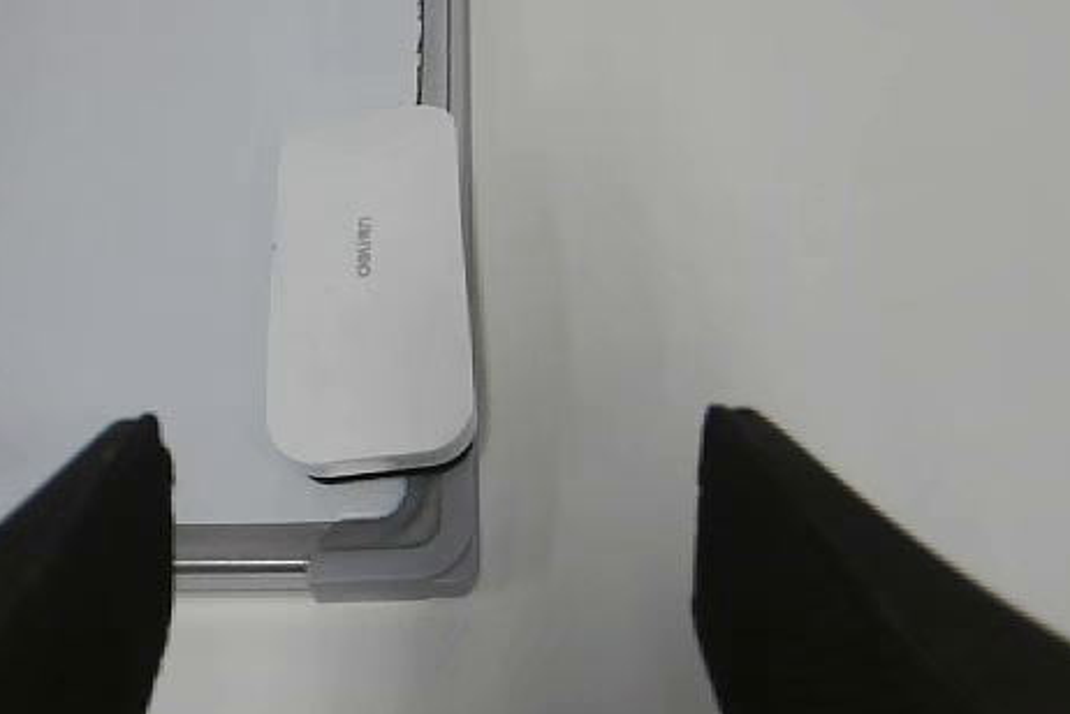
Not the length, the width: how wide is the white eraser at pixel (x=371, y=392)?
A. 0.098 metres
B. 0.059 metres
B
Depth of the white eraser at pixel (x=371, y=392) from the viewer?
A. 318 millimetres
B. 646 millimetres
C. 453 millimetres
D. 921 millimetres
A
